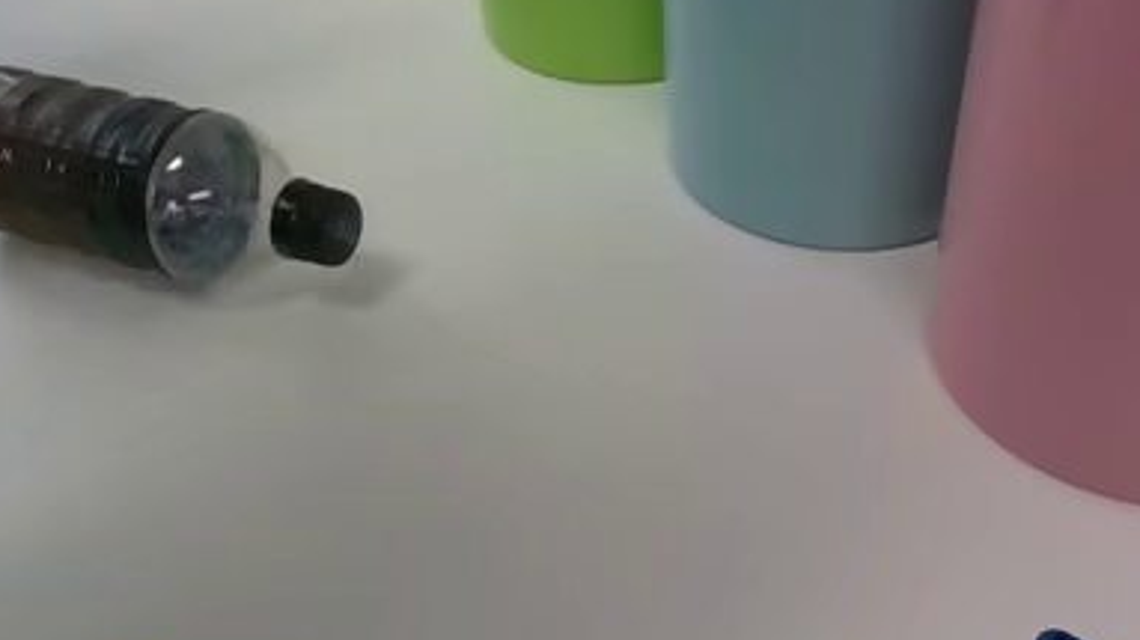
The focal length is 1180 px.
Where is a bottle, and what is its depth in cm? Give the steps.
Pixel: (189, 197)
Edges: (124, 262), (160, 102)
Apparent span = sqrt((160 - 124)^2 + (262 - 102)^2) = 164 px
True span: about 6.0 cm
Depth = focal length * true span / apparent span = 1180 * 6.0 / 164 = 43.2 cm
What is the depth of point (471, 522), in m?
0.371
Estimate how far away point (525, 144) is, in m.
0.532
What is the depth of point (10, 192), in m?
0.441
